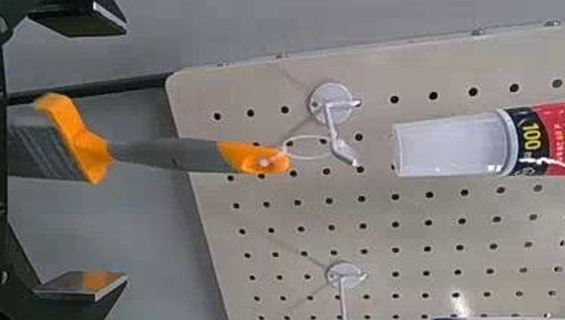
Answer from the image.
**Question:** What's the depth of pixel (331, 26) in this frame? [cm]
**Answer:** 26.8

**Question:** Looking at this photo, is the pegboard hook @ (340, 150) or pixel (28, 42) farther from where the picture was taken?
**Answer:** pixel (28, 42)

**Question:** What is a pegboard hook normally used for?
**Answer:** It is used to hang tools or other items on a pegboard.

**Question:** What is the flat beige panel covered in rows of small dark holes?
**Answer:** A pegboard

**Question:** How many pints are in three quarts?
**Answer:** Six pints

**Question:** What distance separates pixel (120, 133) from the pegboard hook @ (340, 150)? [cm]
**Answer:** 24.2

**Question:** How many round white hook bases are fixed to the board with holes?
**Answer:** Two

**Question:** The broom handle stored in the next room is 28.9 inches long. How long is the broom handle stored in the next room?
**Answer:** 28.9 inches

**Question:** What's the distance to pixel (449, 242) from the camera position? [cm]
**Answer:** 30.1

